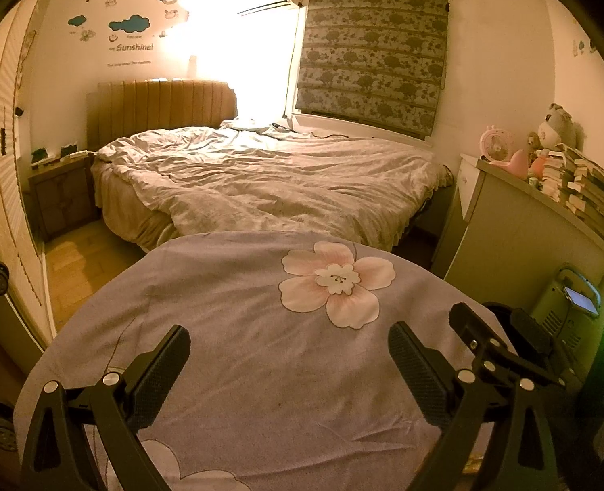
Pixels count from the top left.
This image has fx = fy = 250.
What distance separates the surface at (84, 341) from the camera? I'd estimate 6.4in.
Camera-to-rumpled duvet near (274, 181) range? It's about 31.8in away.
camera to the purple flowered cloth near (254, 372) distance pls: 7.7in, roughly.
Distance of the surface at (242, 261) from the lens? Maybe 12.8in.
